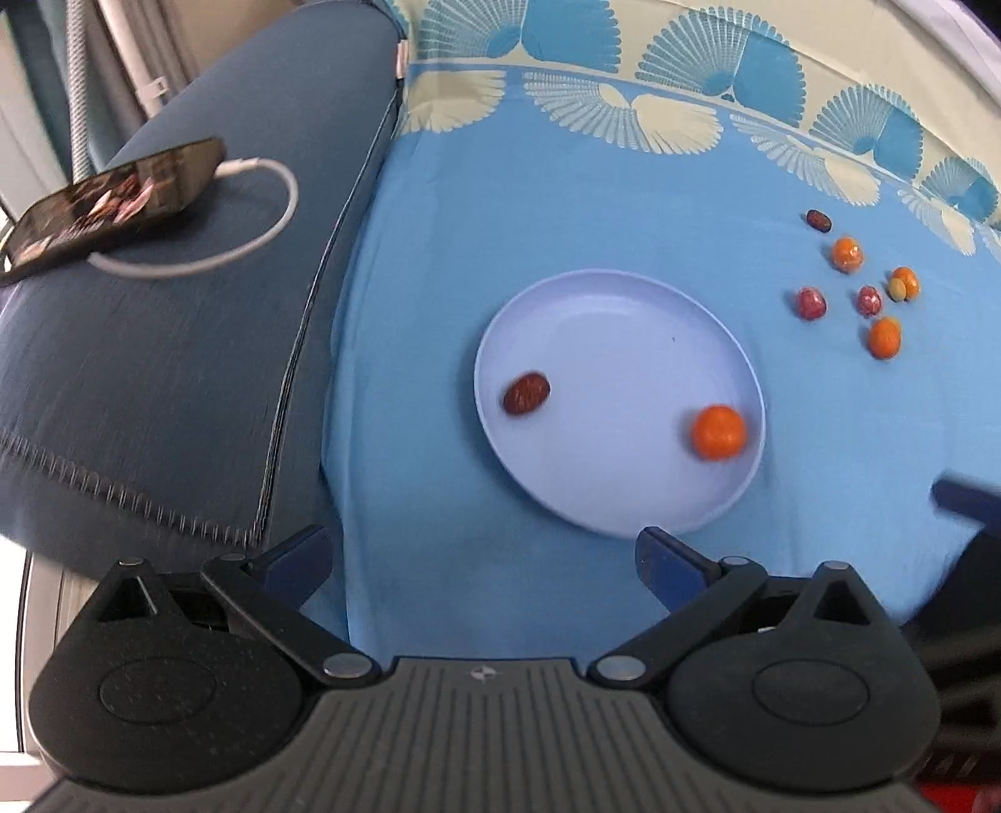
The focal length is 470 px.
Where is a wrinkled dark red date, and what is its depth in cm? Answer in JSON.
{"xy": [530, 391], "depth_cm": 29.3}
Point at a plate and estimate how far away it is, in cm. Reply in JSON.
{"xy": [630, 357], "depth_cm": 32.3}
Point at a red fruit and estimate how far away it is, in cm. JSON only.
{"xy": [811, 306], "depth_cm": 33.9}
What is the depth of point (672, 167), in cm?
44.7
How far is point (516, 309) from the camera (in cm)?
31.9
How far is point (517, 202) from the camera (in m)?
0.409
